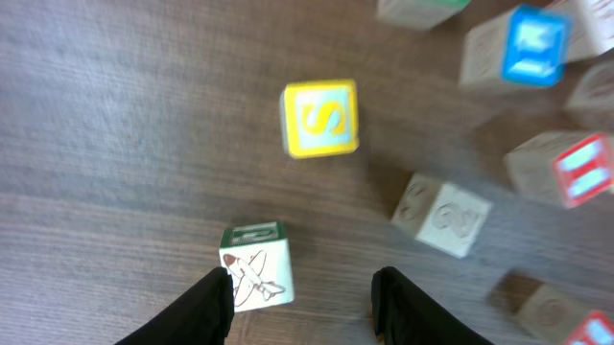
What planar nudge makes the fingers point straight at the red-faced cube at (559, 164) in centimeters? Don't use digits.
Twelve centimetres right, one centimetre up.
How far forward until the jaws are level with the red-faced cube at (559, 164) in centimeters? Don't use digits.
Seven centimetres.
